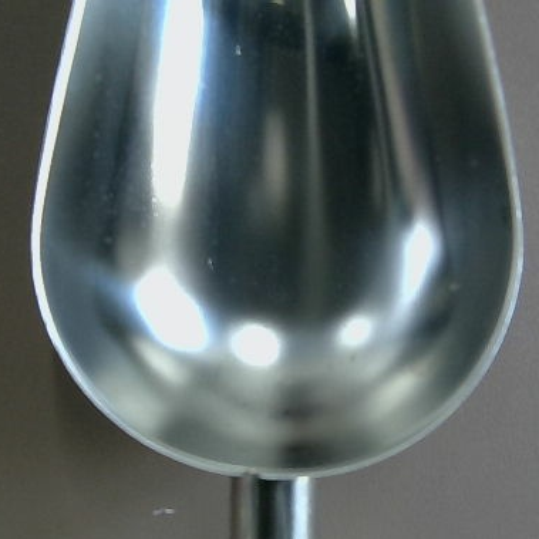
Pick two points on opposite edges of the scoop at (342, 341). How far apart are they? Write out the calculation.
Physical span ≈ 9.3 cm
Edge pixels: (53, 341), (499, 341)
Span in the image = 499 - 53 = 446 px
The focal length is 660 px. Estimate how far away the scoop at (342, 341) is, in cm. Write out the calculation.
Distance from the camera = focal length × physical span / span in the image = 660 × 9.3 / 446 = 13.8 cm
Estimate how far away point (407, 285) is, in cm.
14.3
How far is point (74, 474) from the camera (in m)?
0.180
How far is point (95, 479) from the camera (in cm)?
18.0
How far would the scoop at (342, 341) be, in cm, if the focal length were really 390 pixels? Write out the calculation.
Distance from the camera = focal length × physical span / span in the image = 390 × 9.3 / 446 = 8.1 cm
